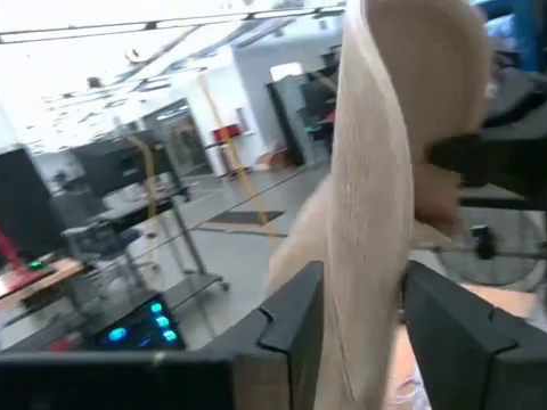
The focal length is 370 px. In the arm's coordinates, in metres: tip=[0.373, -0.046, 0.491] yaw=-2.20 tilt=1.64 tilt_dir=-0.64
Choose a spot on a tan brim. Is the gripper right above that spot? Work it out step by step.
Tan brim: at (369, 216)
Spot straight below the gripper: (360, 273)
Error right in the image ~ 0.006 m
Error up in the image ~ 0.001 m
Image right, in the arm's axes = (cos(yaw), sin(yaw)) = (cos(-2.20), sin(-2.20)) = (-0.589, -0.808)
Image up, in the arm's axes = (-sin(yaw), cos(yaw)) = (0.808, -0.589)
Move = error right * image right + error up * image up = 0.006 * (-0.589, -0.808) + 0.001 * (0.808, -0.589) = (-0.003, -0.005) m
Target = tip + move = (0.373, -0.046) + (-0.003, -0.005) = (0.370, -0.051) m
Length of the move = sqrt((-0.003)**2 + (-0.005)**2) = 0.006 m
Lined up (within 0.02 m)? 0.006 < 0.02, so yes
